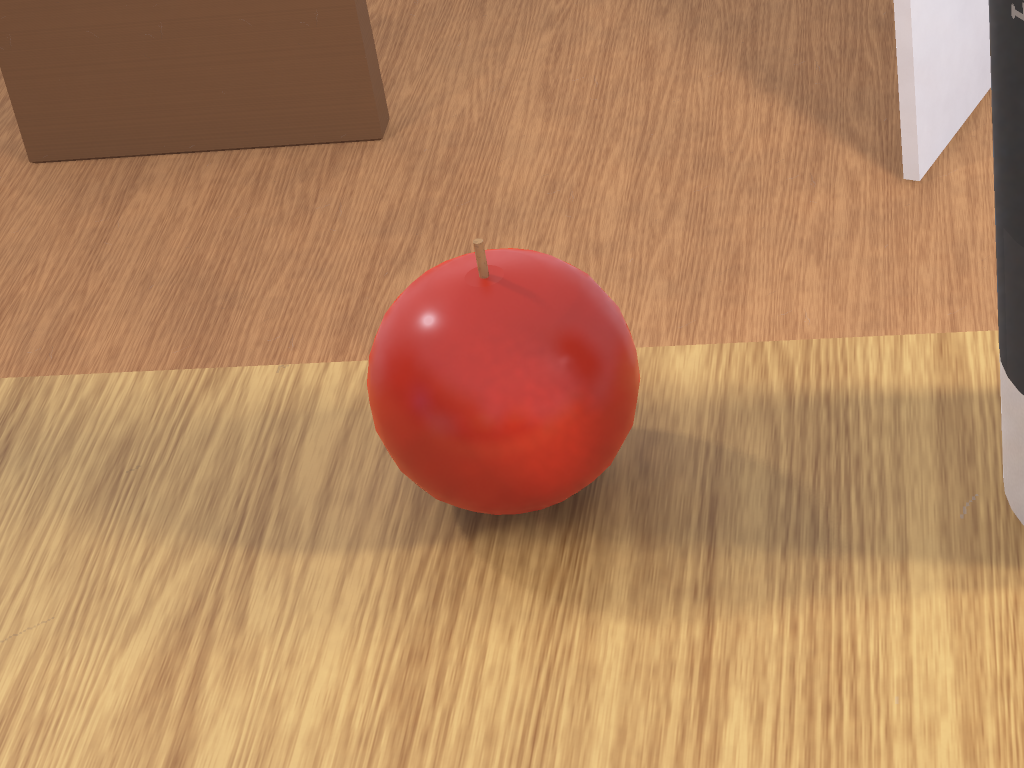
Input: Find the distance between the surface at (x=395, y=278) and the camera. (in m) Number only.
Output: 1.85
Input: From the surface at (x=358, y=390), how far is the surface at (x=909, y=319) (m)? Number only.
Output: 1.11
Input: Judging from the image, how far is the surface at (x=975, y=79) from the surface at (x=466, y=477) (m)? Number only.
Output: 1.46
